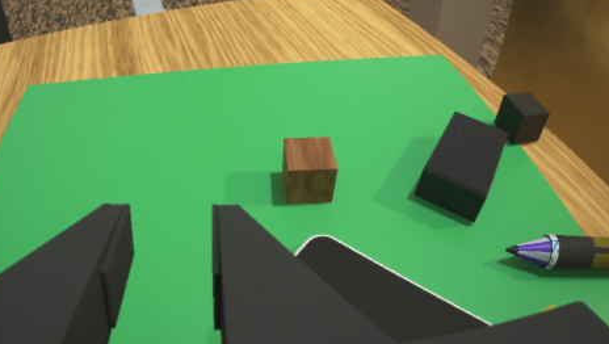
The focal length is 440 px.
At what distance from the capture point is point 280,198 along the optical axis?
0.239 m

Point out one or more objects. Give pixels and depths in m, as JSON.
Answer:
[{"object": "block", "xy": [462, 166], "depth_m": 0.234}, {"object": "cube", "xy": [309, 170], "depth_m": 0.221}, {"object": "marker", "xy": [588, 252], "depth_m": 0.201}]

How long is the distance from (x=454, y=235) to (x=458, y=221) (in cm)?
1.1

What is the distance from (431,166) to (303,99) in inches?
4.43

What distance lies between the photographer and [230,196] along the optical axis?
23.7cm

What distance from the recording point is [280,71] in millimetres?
333

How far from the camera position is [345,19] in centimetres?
41.4

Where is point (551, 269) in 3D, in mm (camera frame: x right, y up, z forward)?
(134, -55, 213)

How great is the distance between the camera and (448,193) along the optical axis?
0.761 feet

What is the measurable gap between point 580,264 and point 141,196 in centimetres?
24.0

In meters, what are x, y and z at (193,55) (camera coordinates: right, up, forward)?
(-0.090, 0.095, 0.346)

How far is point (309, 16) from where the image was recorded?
0.413 meters

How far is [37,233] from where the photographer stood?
0.665 feet

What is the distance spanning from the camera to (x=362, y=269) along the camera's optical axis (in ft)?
0.656
